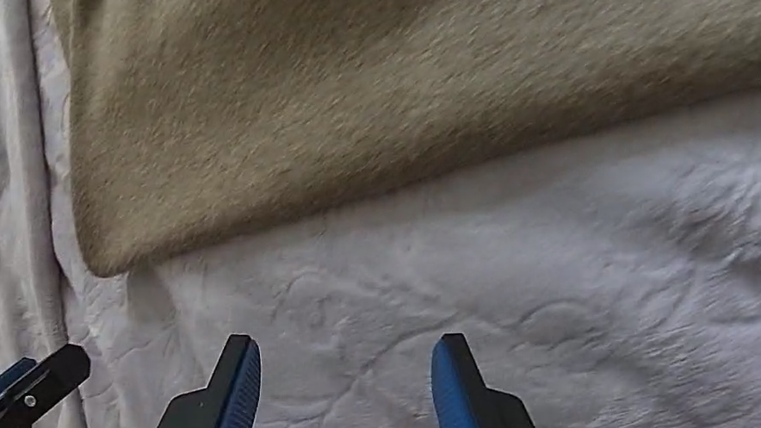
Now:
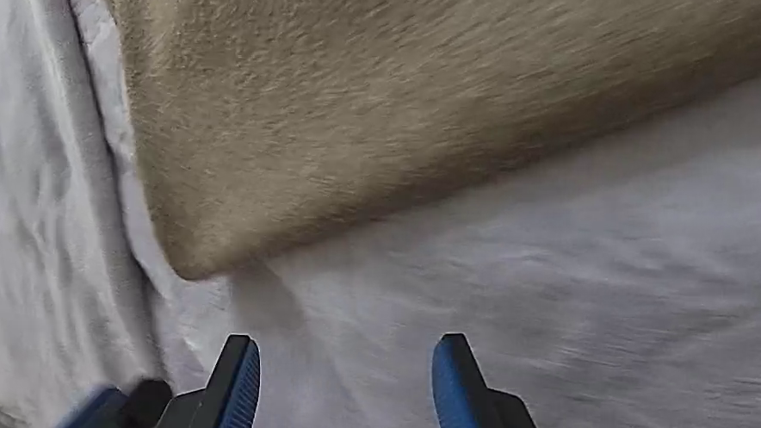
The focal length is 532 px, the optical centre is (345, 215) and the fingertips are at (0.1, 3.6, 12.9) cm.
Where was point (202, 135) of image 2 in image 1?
[120, 168]
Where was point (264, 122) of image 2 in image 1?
[163, 166]
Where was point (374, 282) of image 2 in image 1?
[221, 284]
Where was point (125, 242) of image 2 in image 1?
[49, 243]
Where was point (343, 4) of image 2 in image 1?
[223, 94]
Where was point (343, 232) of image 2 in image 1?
[202, 247]
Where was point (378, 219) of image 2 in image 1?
[226, 241]
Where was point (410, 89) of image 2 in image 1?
[251, 158]
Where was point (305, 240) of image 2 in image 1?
[178, 251]
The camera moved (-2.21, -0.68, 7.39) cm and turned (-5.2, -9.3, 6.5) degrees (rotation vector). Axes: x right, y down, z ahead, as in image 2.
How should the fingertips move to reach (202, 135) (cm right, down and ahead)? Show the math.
In image 1: (120, 168)
Lens distortion: too large to triangulate
Depth by eye ≈ 18.9 cm
Right of the camera = (x - centre x) · depth / focal length = (202 - 345) · 18.9 / 532 = -5.1 cm
Down from the camera = (y - centre y) · depth / focal length = (135 - 215) · 18.9 / 532 = -2.8 cm
Offset = (right, down, depth) - fingertips = (-5.1, -2.8, 18.9) - (0.1, 3.6, 12.9) = (-5.2, -6.4, 6.0) cm
Would the fingertips close on that exact spot? no
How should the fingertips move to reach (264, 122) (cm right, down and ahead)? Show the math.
In image 1: (163, 166)
Lens distortion: too large to triangulate
Depth by eye ≈ 16.5 cm
Right of the camera = (x - centre x) · depth / focal length = (264 - 345) · 16.5 / 532 = -2.5 cm
Down from the camera = (y - centre y) · depth / focal length = (122 - 215) · 16.5 / 532 = -2.9 cm
Offset = (right, down, depth) - fingertips = (-2.5, -2.9, 16.5) - (0.1, 3.6, 12.9) = (-2.6, -6.5, 3.6) cm
Would the fingertips close on that exact spot? no
